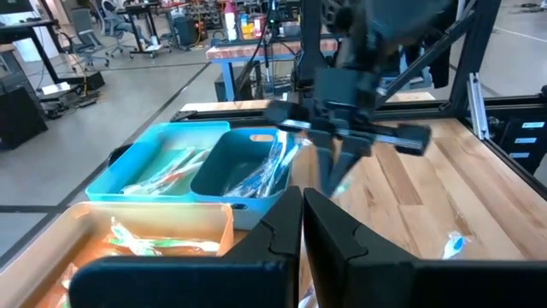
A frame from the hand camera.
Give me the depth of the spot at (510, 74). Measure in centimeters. 289.2
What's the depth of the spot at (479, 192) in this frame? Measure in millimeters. 456
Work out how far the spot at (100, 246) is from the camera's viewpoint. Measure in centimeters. 41.2
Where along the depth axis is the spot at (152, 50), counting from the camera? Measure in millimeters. 5239
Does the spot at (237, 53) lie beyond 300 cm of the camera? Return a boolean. False
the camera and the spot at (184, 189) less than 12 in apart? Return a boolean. False
